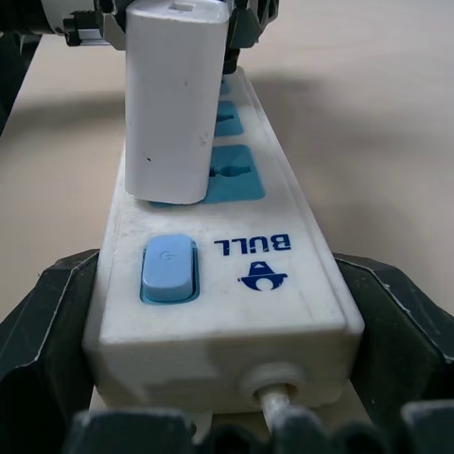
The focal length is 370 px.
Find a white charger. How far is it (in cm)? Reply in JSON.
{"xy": [173, 99], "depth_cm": 8.6}
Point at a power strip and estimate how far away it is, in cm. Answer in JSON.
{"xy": [216, 285], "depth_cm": 7.8}
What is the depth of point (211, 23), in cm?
7.8
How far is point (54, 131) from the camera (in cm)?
23.7
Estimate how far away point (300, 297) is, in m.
0.07
